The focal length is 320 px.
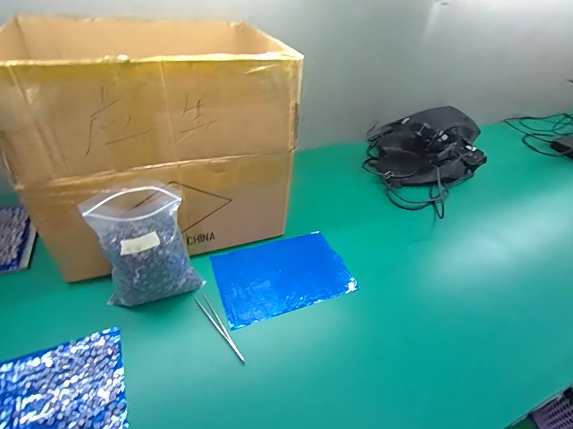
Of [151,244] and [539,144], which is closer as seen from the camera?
[151,244]

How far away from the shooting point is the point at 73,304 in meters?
0.50

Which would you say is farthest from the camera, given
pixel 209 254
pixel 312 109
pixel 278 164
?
pixel 312 109

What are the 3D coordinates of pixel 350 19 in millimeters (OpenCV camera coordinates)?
(145, -442, 734)

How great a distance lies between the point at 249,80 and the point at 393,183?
492 mm

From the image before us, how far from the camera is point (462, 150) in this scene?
89.1cm

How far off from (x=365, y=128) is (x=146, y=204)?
0.70m

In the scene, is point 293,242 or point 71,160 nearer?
point 71,160

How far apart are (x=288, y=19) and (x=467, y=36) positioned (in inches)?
21.50

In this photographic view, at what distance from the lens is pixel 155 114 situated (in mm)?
424

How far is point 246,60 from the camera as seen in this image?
1.422 feet

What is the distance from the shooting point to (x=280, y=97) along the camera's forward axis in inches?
18.42

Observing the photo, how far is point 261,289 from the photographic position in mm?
546

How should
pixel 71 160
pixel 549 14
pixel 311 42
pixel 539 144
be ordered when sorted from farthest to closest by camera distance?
pixel 539 144
pixel 549 14
pixel 311 42
pixel 71 160

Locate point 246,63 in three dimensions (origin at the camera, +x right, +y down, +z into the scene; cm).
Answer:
(-5.4, -20.4, 43.5)

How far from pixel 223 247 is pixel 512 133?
1133 mm

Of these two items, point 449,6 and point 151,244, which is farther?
point 449,6

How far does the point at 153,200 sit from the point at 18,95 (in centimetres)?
19.4

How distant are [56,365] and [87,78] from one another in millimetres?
365

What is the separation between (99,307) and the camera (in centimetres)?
49.2

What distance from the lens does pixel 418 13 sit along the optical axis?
79.3 centimetres

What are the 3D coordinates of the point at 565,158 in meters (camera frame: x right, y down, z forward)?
(0.898, -0.179, 1.043)

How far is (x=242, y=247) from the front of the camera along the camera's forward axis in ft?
1.99
